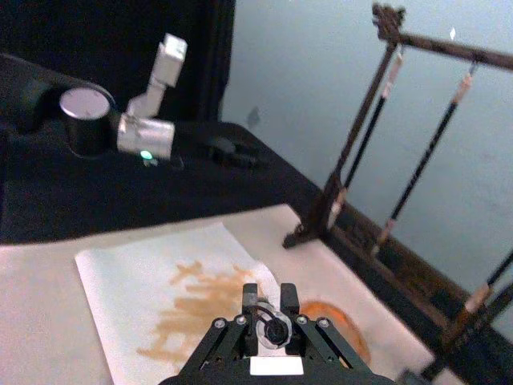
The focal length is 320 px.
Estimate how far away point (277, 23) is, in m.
0.808
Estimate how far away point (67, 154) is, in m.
0.643
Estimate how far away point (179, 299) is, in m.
0.394
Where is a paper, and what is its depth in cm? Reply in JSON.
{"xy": [157, 290], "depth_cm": 40.0}
